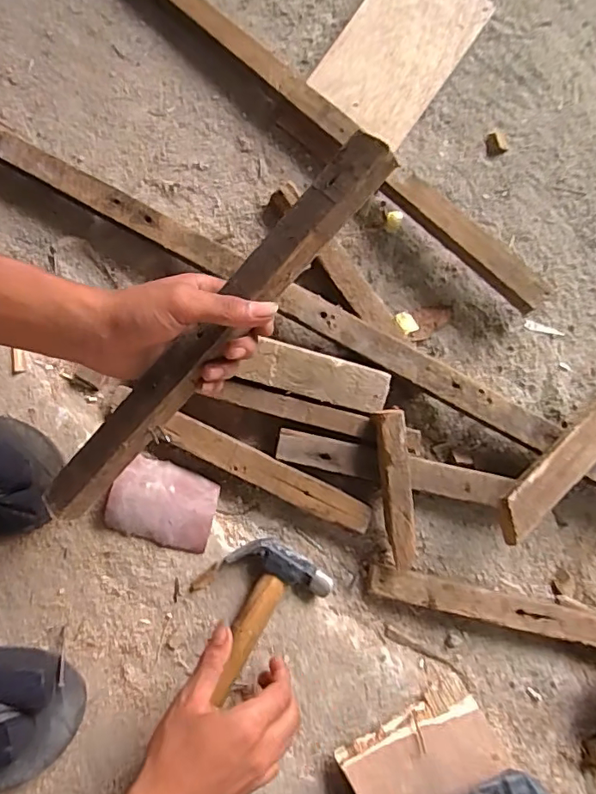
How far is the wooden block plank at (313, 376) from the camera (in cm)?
50.2
